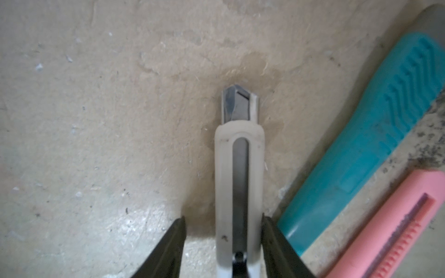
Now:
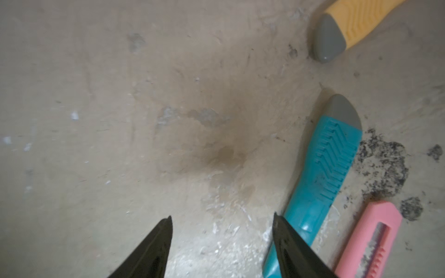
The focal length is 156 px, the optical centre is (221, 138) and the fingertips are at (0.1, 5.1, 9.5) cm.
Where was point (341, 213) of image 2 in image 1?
[378, 177]
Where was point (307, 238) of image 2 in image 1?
[342, 199]
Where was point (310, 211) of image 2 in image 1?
[358, 165]
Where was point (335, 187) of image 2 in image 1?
[397, 138]
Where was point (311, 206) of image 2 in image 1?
[361, 158]
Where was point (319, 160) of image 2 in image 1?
[389, 95]
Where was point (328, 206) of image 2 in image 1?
[380, 162]
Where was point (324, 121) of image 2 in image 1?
[413, 40]
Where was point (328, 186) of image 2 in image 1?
[391, 135]
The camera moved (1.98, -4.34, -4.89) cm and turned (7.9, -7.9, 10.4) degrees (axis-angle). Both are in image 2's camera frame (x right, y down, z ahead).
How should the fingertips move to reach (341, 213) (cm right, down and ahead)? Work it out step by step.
Match in image 1: (378, 177)
Lens distortion: small
Corrected for the turn = (378, 177) rotated by (-7.9, 7.9, -10.4) degrees = (444, 172)
Disparity in x = 444 - 341 = 103 px
Pixels from centre = 444 - 221 = 223 px
Depth = (focal length * move right - pixels from centre * move ahead) / disparity = (156 * 1.98 - 223 * (-4.89)) / 103 = (308.88 - (-1090.47)) / 103 = 1399.35 / 103 = 13.6 cm
Right of the camera ≈ 10.5 cm
Down from the camera ≈ 6.1 cm
Offset = (right, down, depth) - fingertips = (10.5, 6.1, 13.6) - (0.1, 5.1, 9.5) = (10.4, 1.0, 4.1) cm
Between the fingers? no
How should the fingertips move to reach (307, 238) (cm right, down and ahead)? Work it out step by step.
Match in image 1: (342, 199)
Lens distortion: small
Corrected for the turn = (342, 199) rotated by (-7.9, 7.9, -10.4) degrees = (404, 206)
Disparity in x = 404 - 307 = 97 px
Pixels from centre = 404 - 221 = 183 px
Depth = (focal length * move right - pixels from centre * move ahead) / disparity = (156 * 1.98 - 183 * (-4.89)) / 97 = (308.88 - (-894.87)) / 97 = 1203.75 / 97 = 12.4 cm
Right of the camera ≈ 6.9 cm
Down from the camera ≈ 7.4 cm
Offset = (right, down, depth) - fingertips = (6.9, 7.4, 12.4) - (0.1, 5.1, 9.5) = (6.8, 2.3, 2.9) cm
Between the fingers? no
